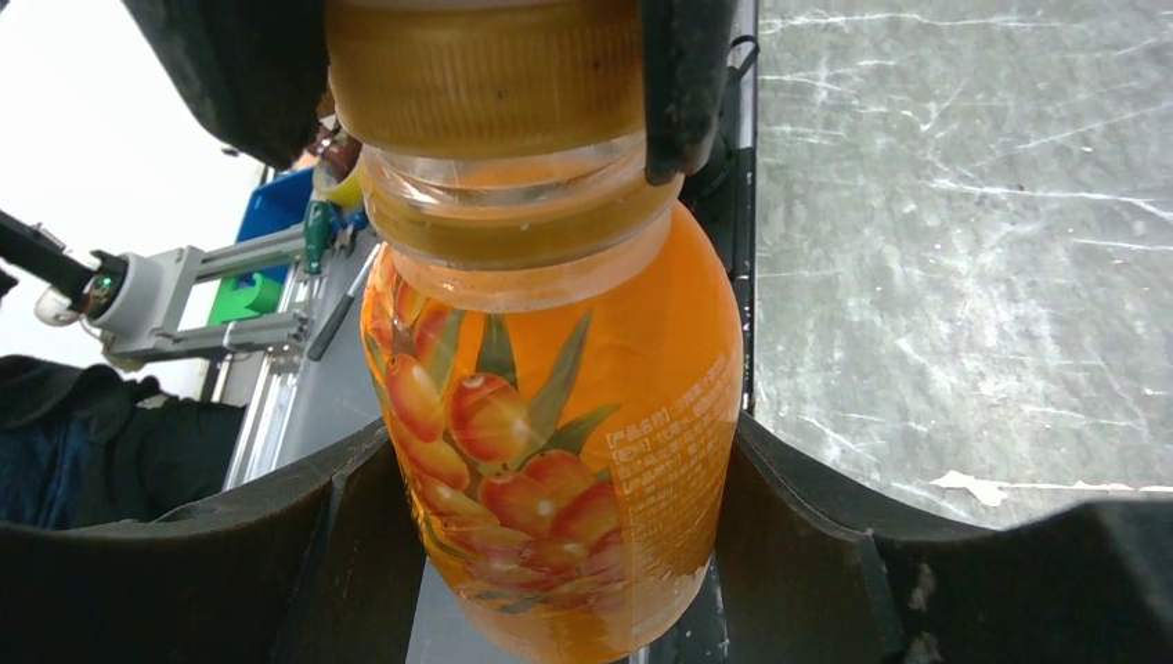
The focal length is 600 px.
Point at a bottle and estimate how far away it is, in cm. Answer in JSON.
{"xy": [551, 325], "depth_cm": 7.2}
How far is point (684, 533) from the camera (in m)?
0.099
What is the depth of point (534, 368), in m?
0.073
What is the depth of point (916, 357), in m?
0.368
